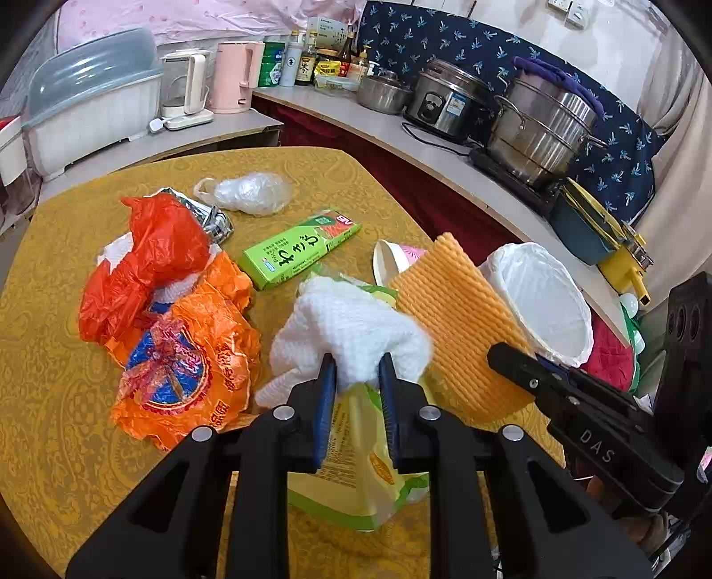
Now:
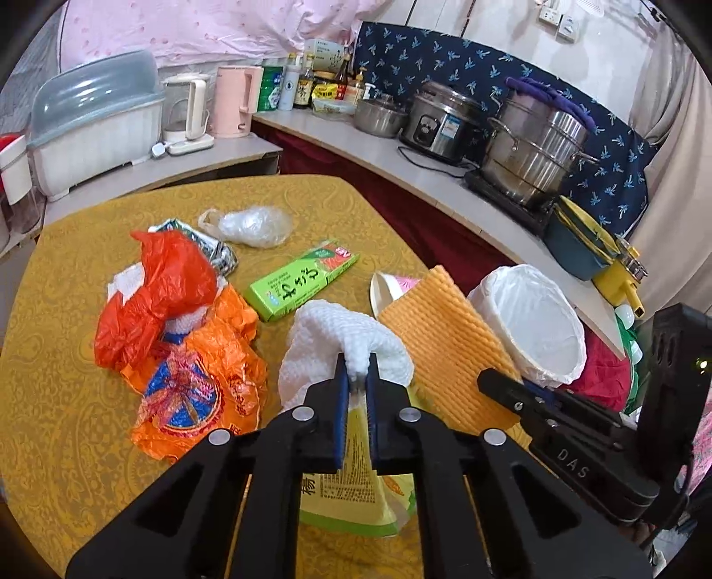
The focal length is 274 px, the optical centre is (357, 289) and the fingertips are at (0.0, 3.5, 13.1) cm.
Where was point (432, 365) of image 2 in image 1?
[440, 338]
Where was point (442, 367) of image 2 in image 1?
[450, 340]
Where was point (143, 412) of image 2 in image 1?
[123, 387]
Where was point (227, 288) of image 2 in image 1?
[221, 255]
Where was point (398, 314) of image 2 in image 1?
[406, 284]
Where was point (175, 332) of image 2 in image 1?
[164, 302]
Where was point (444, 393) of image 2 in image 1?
[452, 368]
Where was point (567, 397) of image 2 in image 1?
[581, 376]
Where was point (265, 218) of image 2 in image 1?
[263, 184]
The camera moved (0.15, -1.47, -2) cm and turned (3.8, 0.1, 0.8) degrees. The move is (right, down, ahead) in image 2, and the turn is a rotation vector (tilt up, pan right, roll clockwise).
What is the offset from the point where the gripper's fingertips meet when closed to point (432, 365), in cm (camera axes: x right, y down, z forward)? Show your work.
Same point in image 1: (440, 338)
Lens distortion: small
With the camera's turn undone = (440, 338) rotated by (-3.8, -0.1, -0.8) degrees = (441, 356)
Disparity in x = 441 - 432 = 9 px, too small to triangulate
Estimated depth ≈ 19.8 cm
Right of the camera ≈ 5.7 cm
Down from the camera ≈ 5.8 cm
From the fingertips = (right, down, depth) - fingertips = (5.7, 5.8, 19.8) - (0.0, 3.5, 13.1) = (5.7, 2.3, 6.7) cm
Between the fingers? no
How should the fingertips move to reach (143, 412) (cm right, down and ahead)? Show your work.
Same point in image 1: (123, 387)
Lens distortion: too large to triangulate
Estimated depth ≈ 13.9 cm
Right of the camera ≈ -15.7 cm
Down from the camera ≈ 9.0 cm
From the fingertips = (right, down, depth) - fingertips = (-15.7, 9.0, 13.9) - (0.0, 3.5, 13.1) = (-15.7, 5.5, 0.8) cm
Between the fingers? no
